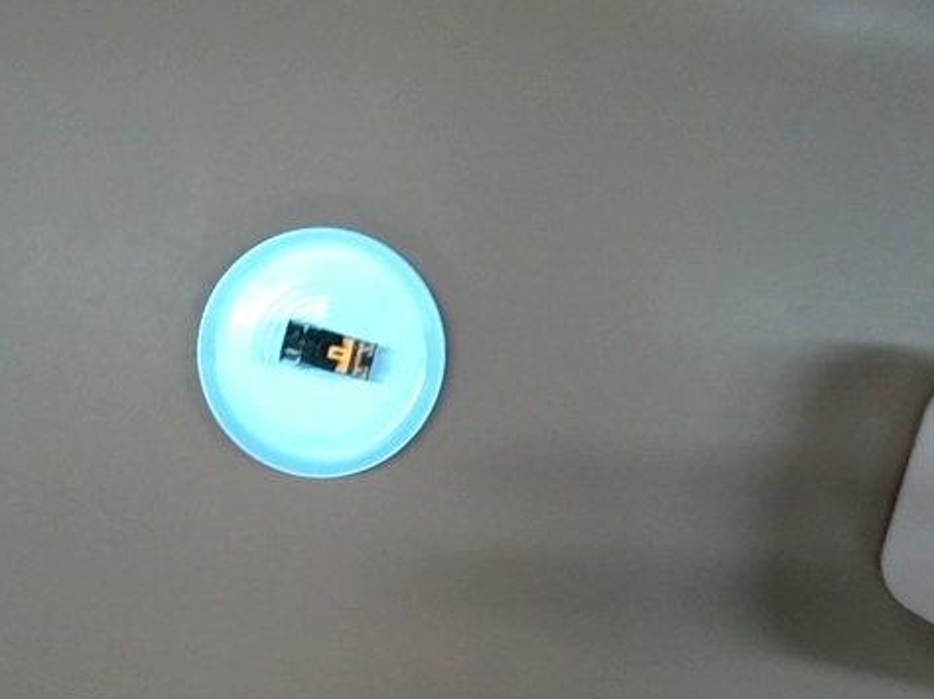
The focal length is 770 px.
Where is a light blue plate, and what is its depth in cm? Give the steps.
Pixel: (320, 424)
Edges: (321, 229), (321, 477)
Apparent size = 477 - 229 = 248 px
True size ≈ 18.6 cm
Depth = focal length × true size / apparent size = 770 × 18.6 / 248 = 57.8 cm
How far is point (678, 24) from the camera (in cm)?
55.6
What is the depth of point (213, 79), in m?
0.57
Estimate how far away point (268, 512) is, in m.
0.61
